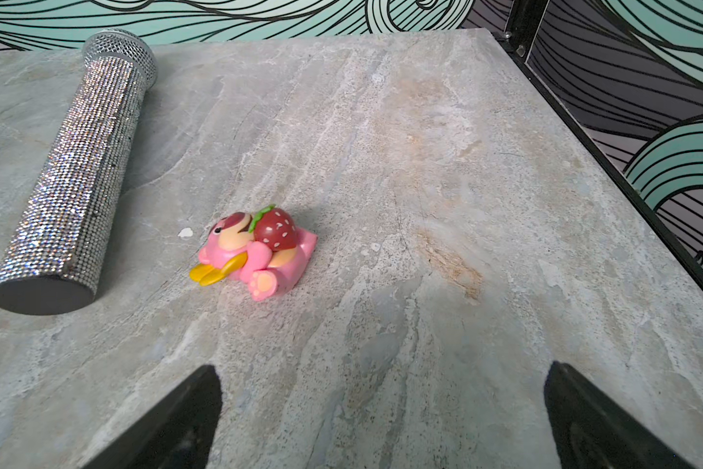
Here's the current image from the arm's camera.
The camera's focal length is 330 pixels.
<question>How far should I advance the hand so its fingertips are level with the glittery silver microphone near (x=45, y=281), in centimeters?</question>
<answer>6.3 centimeters</answer>
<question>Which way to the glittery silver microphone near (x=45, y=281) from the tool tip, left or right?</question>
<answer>left</answer>
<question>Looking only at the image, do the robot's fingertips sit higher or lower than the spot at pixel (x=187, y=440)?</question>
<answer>higher</answer>
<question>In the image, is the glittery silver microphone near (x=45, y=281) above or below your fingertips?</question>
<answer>above</answer>
